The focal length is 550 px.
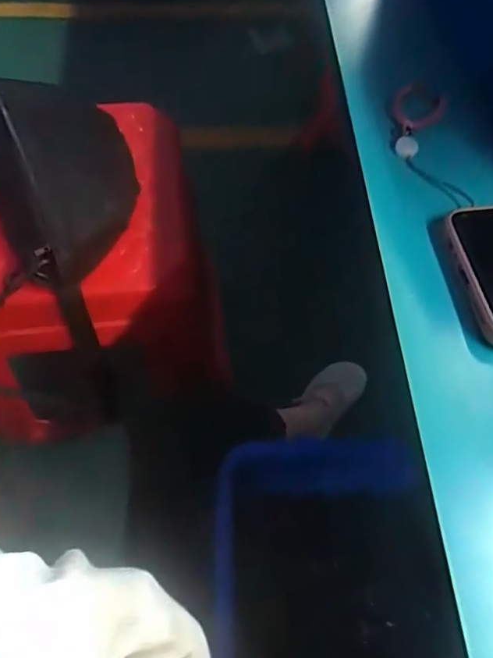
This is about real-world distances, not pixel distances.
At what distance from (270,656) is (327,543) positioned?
0.486 feet

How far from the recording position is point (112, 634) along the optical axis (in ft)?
0.893

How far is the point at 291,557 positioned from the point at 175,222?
455 millimetres

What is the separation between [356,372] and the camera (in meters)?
1.029

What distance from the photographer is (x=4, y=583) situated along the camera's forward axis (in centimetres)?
26.4

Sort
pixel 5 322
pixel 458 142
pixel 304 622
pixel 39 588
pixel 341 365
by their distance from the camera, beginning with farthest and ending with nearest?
pixel 341 365 > pixel 304 622 > pixel 5 322 > pixel 458 142 > pixel 39 588

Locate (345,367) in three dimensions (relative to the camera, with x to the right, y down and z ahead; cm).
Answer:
(18.5, 7.1, 103.9)

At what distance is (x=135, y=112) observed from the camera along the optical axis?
0.708 m

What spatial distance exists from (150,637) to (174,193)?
500 mm

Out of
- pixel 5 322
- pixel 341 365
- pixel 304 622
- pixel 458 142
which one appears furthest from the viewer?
pixel 341 365

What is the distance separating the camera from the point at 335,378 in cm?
102.8

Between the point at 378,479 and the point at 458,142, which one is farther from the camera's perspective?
the point at 378,479

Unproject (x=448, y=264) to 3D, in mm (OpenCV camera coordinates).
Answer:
(104, -33, 282)

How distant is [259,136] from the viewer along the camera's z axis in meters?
1.434

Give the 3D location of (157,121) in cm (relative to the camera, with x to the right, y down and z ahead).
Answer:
(-11.4, -26.8, 71.2)

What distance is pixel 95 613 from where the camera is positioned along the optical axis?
0.894 ft

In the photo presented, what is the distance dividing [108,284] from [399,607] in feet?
1.700

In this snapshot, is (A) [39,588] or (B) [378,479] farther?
(B) [378,479]

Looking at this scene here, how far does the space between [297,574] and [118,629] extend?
0.498m

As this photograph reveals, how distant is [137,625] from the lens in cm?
27.7

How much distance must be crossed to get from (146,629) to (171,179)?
51.5 cm

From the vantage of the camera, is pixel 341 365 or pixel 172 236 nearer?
pixel 172 236

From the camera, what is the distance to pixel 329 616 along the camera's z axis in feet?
2.281
